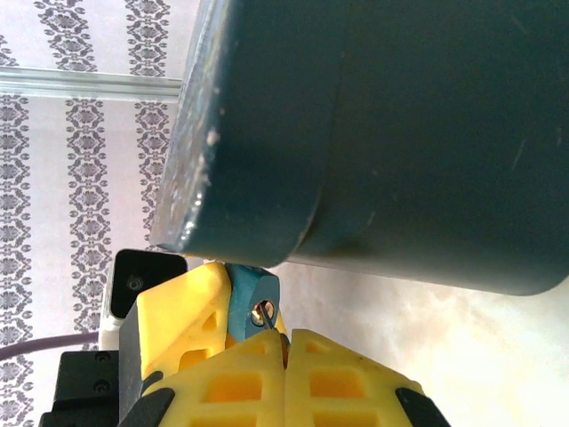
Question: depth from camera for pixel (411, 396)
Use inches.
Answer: 2.4 in

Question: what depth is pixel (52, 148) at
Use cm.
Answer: 68.9 cm

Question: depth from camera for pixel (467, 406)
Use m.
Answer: 0.132 m

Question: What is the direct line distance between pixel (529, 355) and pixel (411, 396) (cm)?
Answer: 7.3 cm

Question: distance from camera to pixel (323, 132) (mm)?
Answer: 60 mm

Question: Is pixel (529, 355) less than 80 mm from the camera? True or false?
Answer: false

